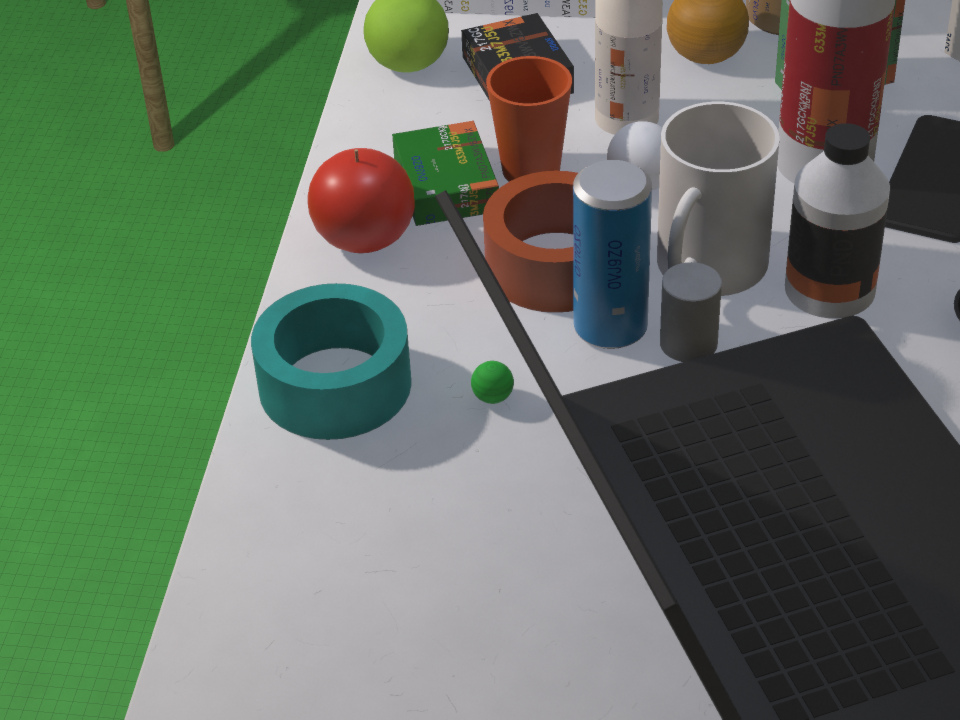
depth offset the point at [267, 260] relative to the cylinder seen at [690, 311] - 1.08 meters
far object the point at [11, 476] vs the mug seen at [716, 200] - the point at [11, 476]
the bottle seen at [837, 227] depth (from camera) - 1.33 meters
closer to camera (the point at [251, 475] vs the point at [745, 713]) - the point at [745, 713]
